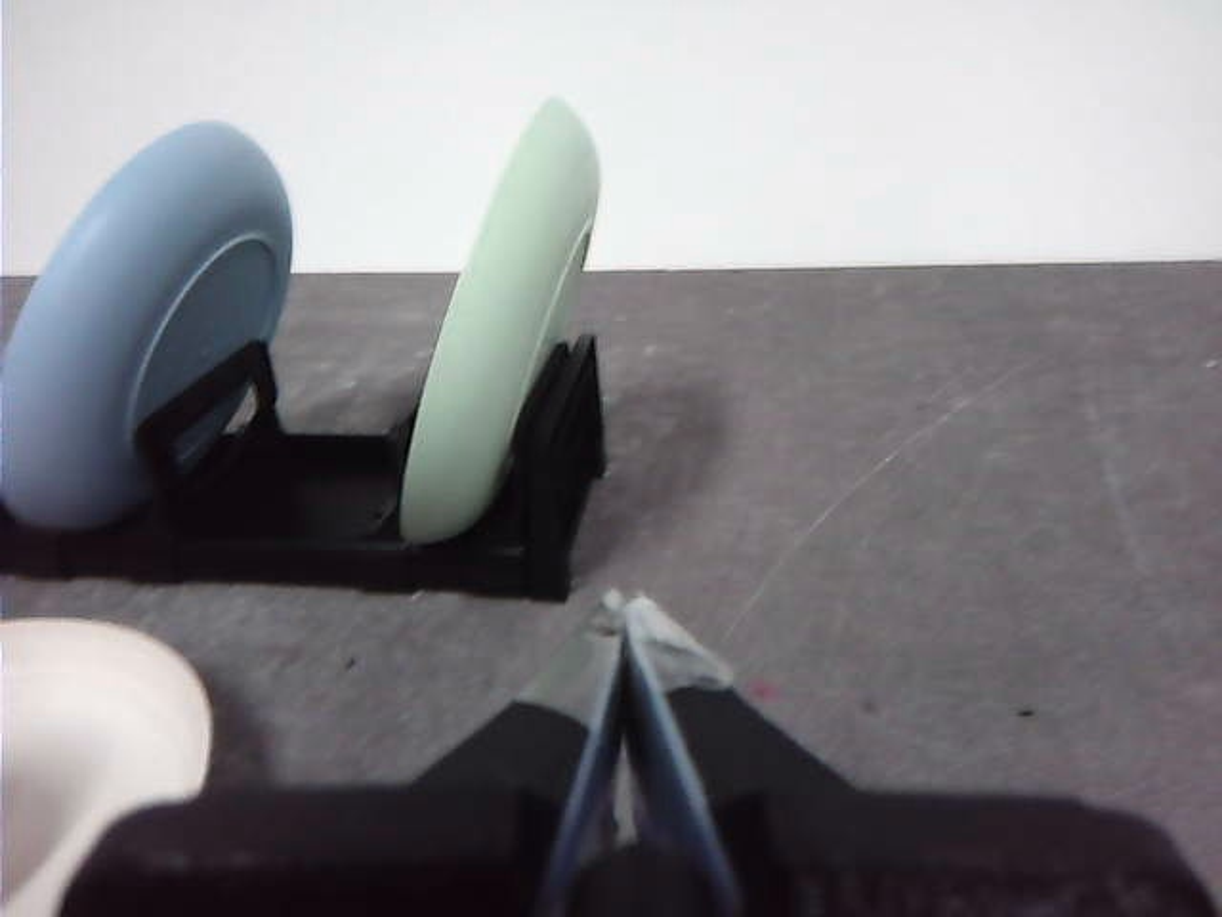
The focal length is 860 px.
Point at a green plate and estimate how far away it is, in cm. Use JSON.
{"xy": [503, 327], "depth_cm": 28.6}
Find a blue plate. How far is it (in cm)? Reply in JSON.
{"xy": [153, 316], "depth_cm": 33.1}
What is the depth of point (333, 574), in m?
0.38
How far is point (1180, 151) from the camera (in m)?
0.67
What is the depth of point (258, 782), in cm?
29.3
